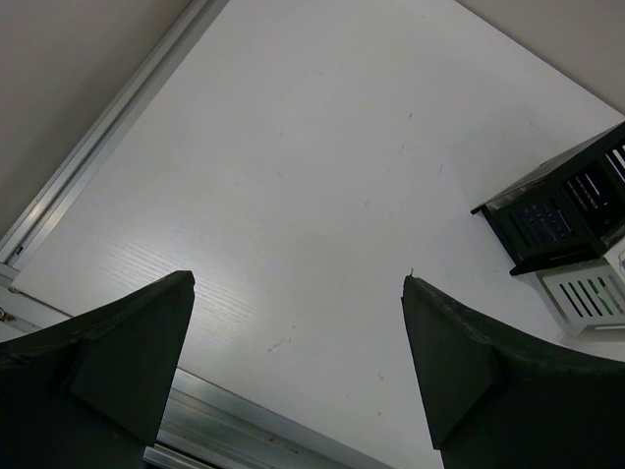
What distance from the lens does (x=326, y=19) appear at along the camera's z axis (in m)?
0.559

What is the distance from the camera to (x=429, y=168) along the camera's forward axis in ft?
1.772

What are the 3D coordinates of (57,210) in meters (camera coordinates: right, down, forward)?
(-0.266, -0.025, 0.398)

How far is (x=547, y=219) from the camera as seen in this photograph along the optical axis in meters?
0.454

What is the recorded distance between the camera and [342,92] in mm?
532

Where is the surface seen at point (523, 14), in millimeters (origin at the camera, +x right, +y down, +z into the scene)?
(343, -358, 626)

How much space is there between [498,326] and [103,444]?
0.313 ft

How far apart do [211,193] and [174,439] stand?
26.1 cm

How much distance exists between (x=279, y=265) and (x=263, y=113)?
0.196m

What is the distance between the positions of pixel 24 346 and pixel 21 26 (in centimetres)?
36.2

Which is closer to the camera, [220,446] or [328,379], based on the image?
[220,446]

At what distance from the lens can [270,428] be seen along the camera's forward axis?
401mm

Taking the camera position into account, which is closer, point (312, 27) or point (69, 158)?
point (69, 158)

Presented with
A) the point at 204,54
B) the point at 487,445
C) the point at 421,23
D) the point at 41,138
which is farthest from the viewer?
the point at 421,23

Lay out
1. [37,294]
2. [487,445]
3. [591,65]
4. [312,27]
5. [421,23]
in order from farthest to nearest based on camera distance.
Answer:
[591,65] > [421,23] > [312,27] > [37,294] > [487,445]

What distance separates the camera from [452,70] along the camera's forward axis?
1.977 feet

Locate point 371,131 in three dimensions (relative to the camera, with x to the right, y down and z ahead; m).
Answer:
(0.081, -0.141, 0.529)

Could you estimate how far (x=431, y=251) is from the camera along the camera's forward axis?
0.507 m

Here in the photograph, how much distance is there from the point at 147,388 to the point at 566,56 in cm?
80.6

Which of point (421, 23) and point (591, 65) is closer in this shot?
point (421, 23)

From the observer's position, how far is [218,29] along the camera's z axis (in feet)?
1.654

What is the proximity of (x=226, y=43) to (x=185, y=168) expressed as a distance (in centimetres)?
18.5

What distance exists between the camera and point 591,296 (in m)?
0.465
